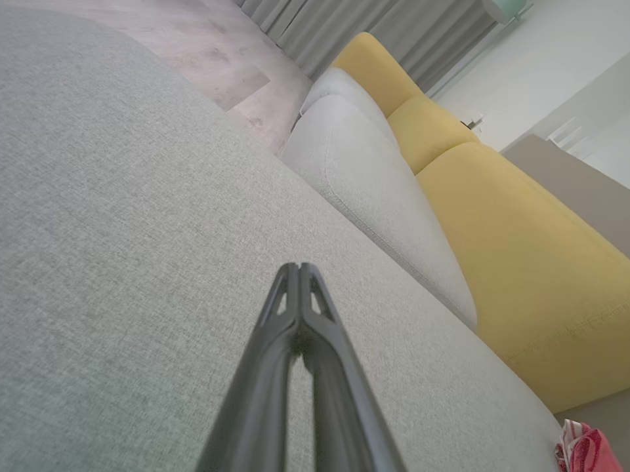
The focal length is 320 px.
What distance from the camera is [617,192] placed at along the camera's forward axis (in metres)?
1.139

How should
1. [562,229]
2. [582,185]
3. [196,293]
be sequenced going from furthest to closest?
[582,185] → [562,229] → [196,293]

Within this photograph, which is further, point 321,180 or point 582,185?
point 582,185

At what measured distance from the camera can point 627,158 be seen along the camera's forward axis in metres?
1.500

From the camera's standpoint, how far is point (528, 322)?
29.55 inches

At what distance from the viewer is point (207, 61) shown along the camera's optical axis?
153.2 cm

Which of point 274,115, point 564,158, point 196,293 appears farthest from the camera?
point 274,115

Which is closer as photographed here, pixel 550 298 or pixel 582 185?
pixel 550 298

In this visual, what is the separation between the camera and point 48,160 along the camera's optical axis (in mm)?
161

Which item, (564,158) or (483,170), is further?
(564,158)

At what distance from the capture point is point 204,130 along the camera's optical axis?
303 mm

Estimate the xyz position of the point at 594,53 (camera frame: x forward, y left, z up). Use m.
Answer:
(1.709, -1.460, 0.956)

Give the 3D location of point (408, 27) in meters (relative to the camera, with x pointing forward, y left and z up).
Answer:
(3.125, -0.879, 1.984)

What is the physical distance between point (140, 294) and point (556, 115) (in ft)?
6.940

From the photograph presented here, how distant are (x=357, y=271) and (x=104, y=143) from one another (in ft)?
0.803

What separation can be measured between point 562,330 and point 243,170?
30.38 inches

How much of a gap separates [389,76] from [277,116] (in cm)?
125.1

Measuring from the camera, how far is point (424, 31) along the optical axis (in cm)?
314.1

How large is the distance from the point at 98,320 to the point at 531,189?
1.249 metres

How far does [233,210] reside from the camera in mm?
246

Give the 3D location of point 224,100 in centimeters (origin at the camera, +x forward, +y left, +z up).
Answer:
(138.1, 39.5, 58.5)

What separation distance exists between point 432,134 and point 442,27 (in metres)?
2.009

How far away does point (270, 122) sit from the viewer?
64.62 inches
